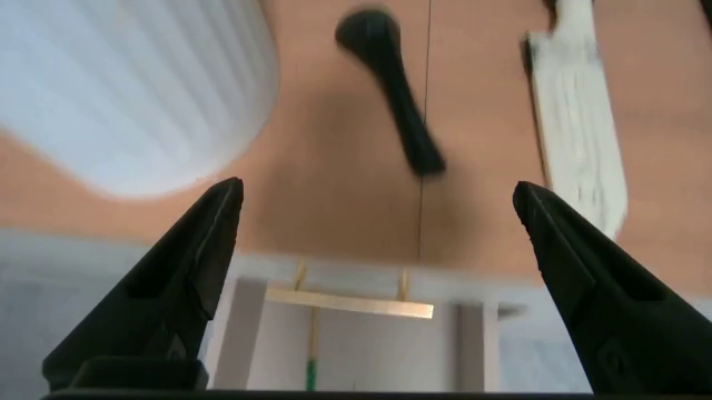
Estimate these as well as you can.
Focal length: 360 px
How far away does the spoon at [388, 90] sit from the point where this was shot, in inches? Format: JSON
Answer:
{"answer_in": 10.6}
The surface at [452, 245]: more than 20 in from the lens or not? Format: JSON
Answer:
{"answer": false}
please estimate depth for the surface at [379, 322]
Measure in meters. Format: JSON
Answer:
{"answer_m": 0.584}
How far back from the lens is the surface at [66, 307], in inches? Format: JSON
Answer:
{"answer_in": 40.1}
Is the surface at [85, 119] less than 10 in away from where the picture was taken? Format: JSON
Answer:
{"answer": true}
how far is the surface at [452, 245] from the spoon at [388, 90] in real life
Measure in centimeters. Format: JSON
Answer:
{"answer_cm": 12.1}
